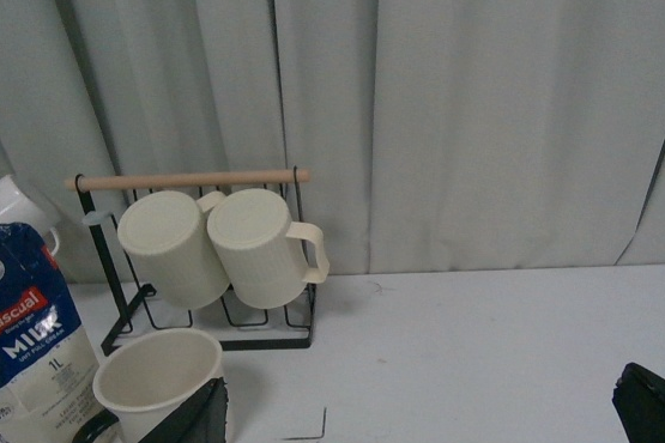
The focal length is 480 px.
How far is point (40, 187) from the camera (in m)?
0.54
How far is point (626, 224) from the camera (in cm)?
59.4
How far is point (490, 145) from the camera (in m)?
0.53
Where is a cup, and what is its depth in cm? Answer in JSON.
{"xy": [255, 235], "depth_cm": 41.5}
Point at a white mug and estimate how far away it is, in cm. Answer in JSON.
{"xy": [5, 205], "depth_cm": 47.3}
